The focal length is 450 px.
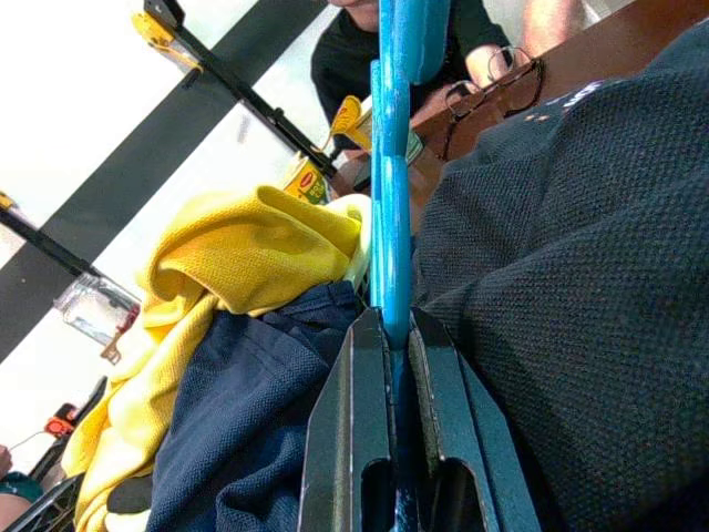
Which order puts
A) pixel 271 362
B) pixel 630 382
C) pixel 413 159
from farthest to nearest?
pixel 413 159, pixel 271 362, pixel 630 382

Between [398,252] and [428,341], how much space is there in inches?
0.77

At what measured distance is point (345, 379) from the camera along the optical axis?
0.080 m

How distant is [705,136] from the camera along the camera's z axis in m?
0.086

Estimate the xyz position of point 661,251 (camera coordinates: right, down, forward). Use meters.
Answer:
(0.051, -0.002, 0.073)

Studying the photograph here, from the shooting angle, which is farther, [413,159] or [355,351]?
[413,159]

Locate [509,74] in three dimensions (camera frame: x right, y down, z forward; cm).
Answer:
(17.7, -21.6, 51.3)

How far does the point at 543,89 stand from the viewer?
43.9cm

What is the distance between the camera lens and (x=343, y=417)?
7.2 cm

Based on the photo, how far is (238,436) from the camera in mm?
158

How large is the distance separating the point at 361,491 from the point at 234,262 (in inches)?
6.57

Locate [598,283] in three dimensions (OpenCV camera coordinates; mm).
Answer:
(44, 4, 81)

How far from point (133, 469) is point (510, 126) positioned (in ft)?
0.802

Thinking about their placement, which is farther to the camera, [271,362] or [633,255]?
[271,362]

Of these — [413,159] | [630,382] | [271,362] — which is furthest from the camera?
[413,159]

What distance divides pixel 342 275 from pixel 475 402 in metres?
0.177

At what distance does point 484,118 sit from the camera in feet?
1.653

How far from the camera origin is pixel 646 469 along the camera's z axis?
0.067m

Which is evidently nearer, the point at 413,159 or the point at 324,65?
the point at 413,159

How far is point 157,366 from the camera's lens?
9.03 inches

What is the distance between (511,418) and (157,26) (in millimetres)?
988

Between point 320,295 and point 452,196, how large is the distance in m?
0.090

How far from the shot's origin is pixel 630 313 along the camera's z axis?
0.076 metres
